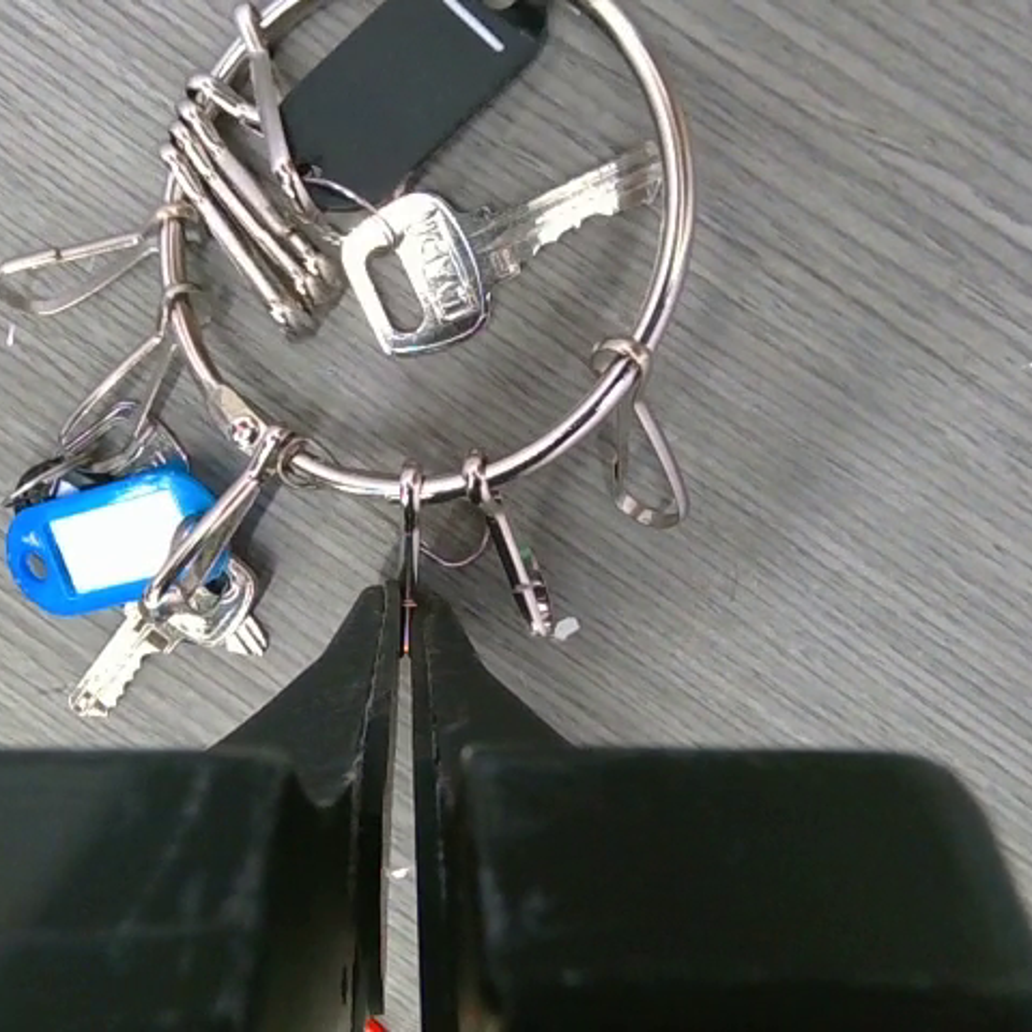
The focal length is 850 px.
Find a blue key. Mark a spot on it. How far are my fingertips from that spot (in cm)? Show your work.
Where the fingertips would meet: at (404, 616), depth: about 14.9 cm
Blue key: at (84, 549), depth: about 15.0 cm
Forward = object depth - fingertip depth = 15.0 - 14.9 = 0.1 cm
Right of the fingertips: about -5.7 cm
Down from the fingertips: about -1.2 cm
Straight-line distance = sqrt(forward^2 + right^2 + down^2) = sqrt(0.1^2 + (-5.7)^2 + (-1.2)^2) = 5.8 cm
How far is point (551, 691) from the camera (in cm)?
15.3
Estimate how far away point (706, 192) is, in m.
0.129
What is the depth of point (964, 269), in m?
0.126
